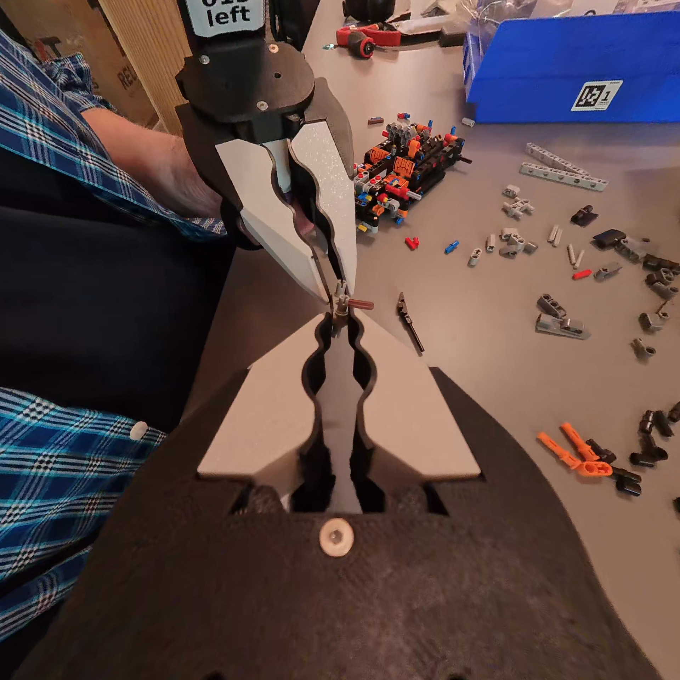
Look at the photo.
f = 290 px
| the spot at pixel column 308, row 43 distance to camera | 65.6 cm |
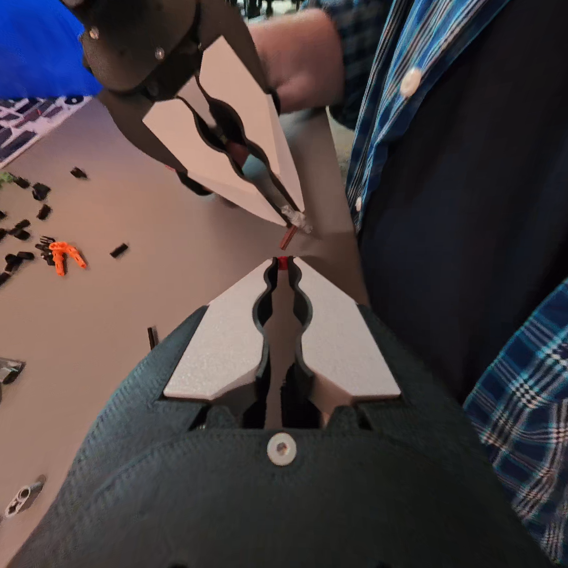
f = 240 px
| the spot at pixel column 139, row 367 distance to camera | 7.0 cm |
